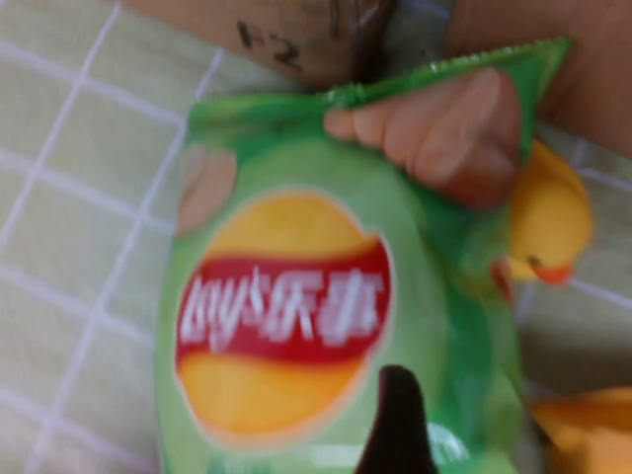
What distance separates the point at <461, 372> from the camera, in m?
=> 0.149 metres.
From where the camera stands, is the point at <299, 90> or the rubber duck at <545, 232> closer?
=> The rubber duck at <545, 232>.
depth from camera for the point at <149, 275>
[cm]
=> 22.9 centimetres.
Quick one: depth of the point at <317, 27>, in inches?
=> 7.4 inches.
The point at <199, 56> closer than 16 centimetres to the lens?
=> No.
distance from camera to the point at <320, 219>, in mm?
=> 154 millimetres.
